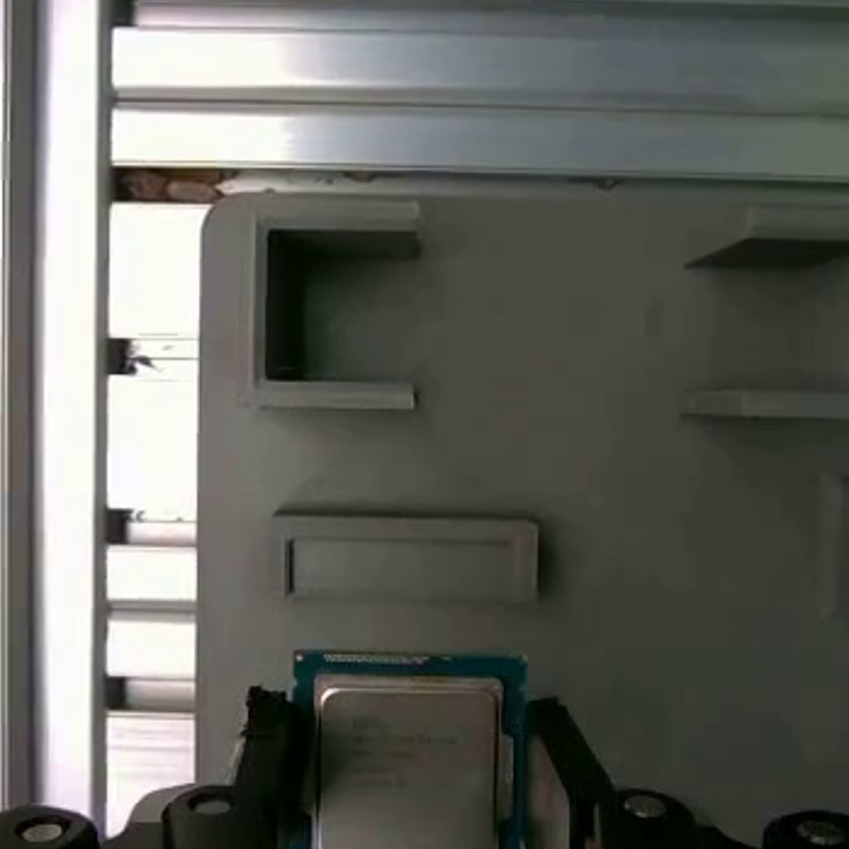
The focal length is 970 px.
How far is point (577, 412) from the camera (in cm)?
21.6
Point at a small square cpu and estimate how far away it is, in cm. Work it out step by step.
Position in the image: (412, 779)
Edge pixels: (312, 762), (516, 767)
Size in the image = √((516 - 312)² + (767 - 762)²) = 204 px
Actual size ≈ 3.3 cm
Distance = focal length · actual size / size in the image = 970 · 3.3 / 204 = 15.7 cm
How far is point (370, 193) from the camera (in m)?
0.22
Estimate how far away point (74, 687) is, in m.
0.23
